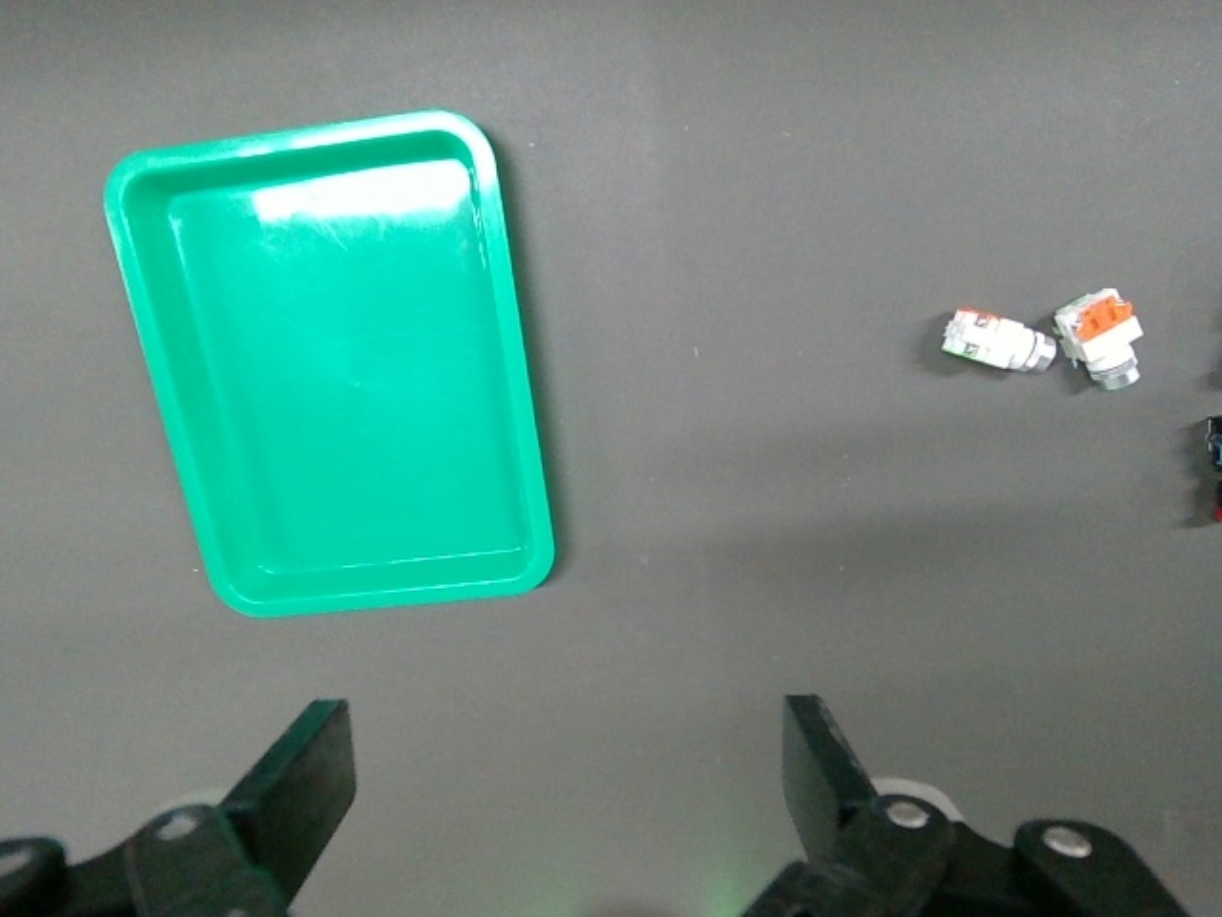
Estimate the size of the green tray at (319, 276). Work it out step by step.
Real size ≈ 33.3 cm
Edges: (292, 131), (365, 607)
Size in pixels = √((365 − 292)² + (607 − 131)²) = 482 px
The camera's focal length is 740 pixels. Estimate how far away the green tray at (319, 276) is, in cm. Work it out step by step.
Distance from the camera = focal length × real size ÷ size in pixels = 740 × 33.3 ÷ 482 = 51.1 cm
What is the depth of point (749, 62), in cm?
46.9
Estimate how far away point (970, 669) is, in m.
0.571
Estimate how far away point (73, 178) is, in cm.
50.9
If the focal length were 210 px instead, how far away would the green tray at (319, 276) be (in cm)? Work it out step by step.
Distance from the camera = focal length × real size ÷ size in pixels = 210 × 33.3 ÷ 482 = 14.5 cm
